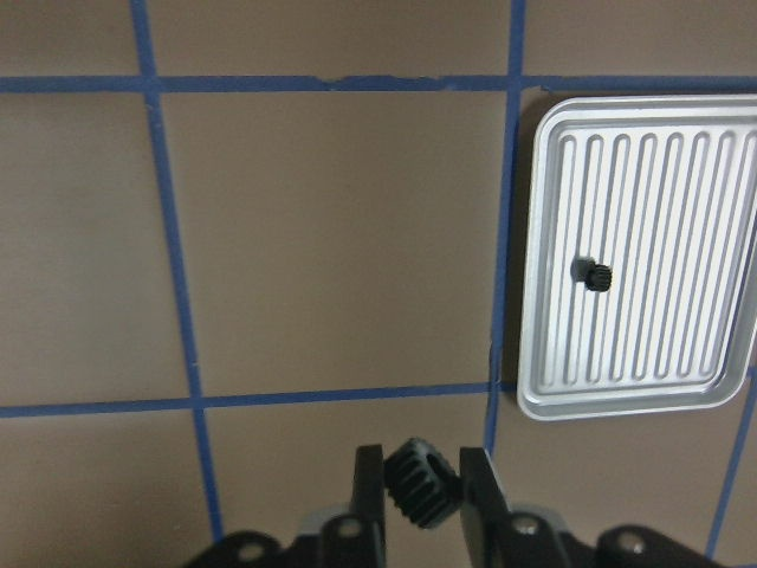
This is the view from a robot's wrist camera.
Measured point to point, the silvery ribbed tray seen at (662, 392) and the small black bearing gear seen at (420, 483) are 41 centimeters apart.
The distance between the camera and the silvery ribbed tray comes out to 48 centimeters.
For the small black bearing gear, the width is 2 centimeters.
